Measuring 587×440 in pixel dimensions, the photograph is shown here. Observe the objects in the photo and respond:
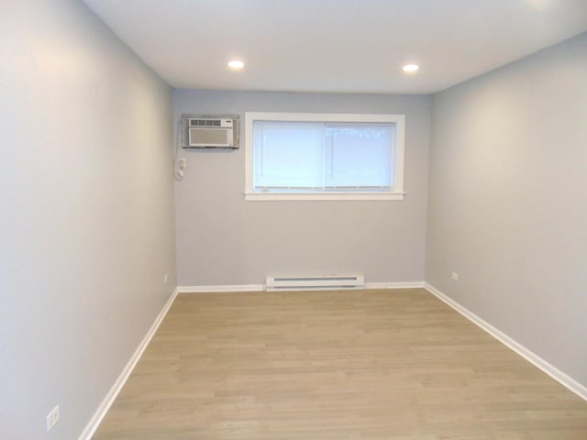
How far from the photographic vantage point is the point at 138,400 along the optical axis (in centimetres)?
244

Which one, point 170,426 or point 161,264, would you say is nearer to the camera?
point 170,426

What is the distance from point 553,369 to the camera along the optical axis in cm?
276

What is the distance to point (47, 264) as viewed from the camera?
1708 mm

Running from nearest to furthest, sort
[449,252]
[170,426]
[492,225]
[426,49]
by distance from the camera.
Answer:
[170,426] < [426,49] < [492,225] < [449,252]

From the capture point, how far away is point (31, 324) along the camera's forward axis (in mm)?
1584

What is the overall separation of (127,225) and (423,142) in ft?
11.7

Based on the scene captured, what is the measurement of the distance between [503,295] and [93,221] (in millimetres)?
3293

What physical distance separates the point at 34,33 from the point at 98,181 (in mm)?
875

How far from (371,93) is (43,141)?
366 centimetres

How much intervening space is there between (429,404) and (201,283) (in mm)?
3051

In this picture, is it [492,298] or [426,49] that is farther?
[492,298]

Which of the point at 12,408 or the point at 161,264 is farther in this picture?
the point at 161,264

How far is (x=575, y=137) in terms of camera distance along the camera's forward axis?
2.58 meters

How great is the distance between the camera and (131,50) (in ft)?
9.53

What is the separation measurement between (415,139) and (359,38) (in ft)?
7.64

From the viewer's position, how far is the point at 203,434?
6.97 feet

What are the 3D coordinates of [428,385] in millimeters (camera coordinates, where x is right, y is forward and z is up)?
(941, 2631, -1152)

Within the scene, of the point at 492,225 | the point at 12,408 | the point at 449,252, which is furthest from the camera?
the point at 449,252

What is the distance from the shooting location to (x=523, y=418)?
7.49ft

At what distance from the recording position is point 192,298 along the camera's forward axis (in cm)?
445

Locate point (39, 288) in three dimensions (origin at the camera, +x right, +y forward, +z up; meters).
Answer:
(-1.10, 1.65, -0.30)

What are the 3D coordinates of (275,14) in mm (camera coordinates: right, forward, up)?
(-106, 2248, 1224)
